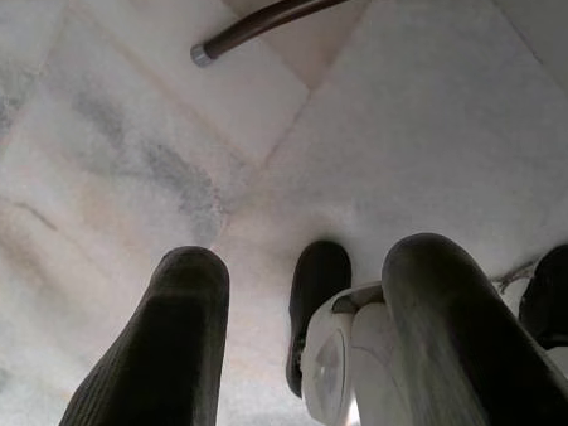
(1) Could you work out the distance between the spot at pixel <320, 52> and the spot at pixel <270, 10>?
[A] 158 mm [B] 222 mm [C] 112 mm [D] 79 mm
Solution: [C]
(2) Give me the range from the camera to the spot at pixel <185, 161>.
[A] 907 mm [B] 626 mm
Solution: [B]
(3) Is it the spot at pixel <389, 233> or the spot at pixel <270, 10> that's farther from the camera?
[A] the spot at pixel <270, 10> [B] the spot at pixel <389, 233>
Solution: [B]
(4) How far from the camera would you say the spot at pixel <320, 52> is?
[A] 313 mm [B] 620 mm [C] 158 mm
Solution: [B]
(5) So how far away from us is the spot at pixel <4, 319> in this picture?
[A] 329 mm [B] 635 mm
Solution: [B]
